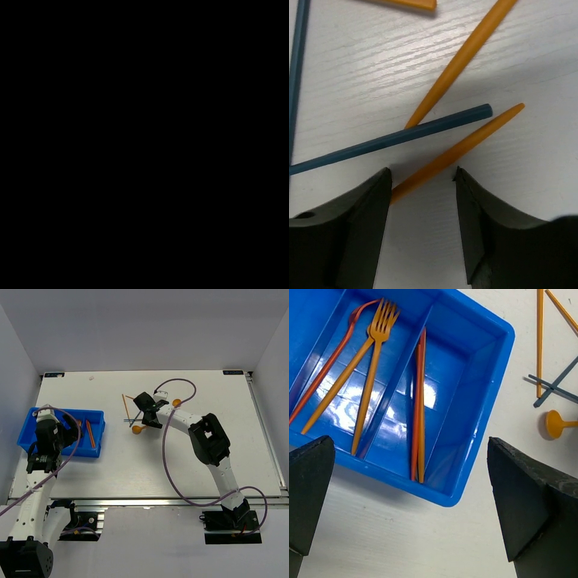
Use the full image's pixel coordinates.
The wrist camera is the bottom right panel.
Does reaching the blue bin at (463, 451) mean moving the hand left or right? right
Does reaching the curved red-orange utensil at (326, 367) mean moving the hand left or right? left
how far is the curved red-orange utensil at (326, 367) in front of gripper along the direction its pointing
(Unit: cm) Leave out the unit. 14.3
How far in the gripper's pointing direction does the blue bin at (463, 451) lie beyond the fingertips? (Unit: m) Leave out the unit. 0.056
